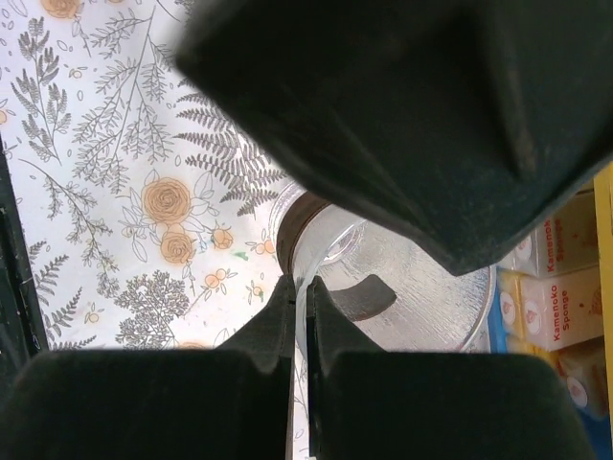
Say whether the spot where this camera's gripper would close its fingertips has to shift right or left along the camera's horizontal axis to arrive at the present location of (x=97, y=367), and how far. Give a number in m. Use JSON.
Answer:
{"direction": "left", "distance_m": 0.018}

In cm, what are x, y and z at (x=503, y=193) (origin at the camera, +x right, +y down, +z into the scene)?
(3.5, -0.7, 6.7)

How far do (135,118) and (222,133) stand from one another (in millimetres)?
72

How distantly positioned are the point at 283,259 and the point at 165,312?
19.8 cm

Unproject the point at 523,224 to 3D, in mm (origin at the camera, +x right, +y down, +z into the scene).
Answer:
(44, -2, 75)

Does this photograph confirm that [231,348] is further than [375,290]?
No

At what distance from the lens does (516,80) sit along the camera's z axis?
4.9 centimetres

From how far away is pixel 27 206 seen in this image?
0.299 metres

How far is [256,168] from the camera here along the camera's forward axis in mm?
339

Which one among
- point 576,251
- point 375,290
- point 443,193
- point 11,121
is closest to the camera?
point 443,193

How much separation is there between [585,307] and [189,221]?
1.238ft

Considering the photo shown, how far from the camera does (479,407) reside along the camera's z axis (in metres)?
0.031

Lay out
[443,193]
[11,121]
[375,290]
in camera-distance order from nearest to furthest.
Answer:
[443,193]
[375,290]
[11,121]

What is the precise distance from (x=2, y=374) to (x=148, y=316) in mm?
120

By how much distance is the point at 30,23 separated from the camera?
289mm

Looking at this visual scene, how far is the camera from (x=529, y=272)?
351 mm

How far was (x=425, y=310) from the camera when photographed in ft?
0.568

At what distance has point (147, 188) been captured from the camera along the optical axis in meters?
0.319

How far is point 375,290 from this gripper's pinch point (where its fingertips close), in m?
0.057

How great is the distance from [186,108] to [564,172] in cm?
31.1

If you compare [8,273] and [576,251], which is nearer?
[8,273]

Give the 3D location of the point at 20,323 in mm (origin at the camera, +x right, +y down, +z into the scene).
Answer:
(-234, 73, 304)

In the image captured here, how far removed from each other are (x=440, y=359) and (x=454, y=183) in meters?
0.038

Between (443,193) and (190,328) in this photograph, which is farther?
(190,328)

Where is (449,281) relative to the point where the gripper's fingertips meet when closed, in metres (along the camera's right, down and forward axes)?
(0.064, 0.002, 0.017)

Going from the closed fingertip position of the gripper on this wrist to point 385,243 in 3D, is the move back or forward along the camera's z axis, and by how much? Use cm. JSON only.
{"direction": "forward", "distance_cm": 4.9}

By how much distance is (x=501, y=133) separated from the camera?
5.6 centimetres
